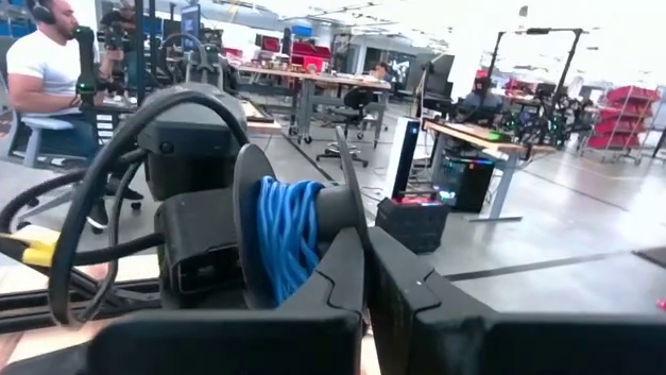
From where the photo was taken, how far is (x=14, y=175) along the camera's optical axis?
9.095 feet

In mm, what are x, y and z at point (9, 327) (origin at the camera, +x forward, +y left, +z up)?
(516, 494, -214)

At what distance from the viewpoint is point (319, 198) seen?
4.76 inches

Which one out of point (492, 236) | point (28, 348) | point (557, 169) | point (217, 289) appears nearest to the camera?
point (217, 289)

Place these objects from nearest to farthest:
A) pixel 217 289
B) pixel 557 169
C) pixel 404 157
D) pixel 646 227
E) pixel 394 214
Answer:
pixel 217 289 < pixel 394 214 < pixel 404 157 < pixel 646 227 < pixel 557 169

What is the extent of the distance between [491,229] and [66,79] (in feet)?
10.448

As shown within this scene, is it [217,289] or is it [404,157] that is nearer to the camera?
[217,289]

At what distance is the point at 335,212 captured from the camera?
0.385 ft

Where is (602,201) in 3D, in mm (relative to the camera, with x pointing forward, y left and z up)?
(3860, -3069, -157)

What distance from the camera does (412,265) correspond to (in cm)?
7.6

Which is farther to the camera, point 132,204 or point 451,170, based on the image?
point 451,170

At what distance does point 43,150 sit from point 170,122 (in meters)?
2.229

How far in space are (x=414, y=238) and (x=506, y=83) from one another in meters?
2.436

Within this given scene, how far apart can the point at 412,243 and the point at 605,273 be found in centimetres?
144.2

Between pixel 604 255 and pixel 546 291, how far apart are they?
3.142 feet

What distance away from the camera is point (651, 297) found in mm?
2213

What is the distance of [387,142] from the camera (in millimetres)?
5151

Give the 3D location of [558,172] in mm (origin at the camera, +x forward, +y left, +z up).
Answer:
(4772, -3164, 210)

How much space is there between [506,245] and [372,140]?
272.7cm

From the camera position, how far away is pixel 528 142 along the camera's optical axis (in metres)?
2.938

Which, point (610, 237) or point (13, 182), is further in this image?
point (610, 237)

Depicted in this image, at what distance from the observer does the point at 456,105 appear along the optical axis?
11.648 feet

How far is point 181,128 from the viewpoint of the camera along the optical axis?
0.639 ft
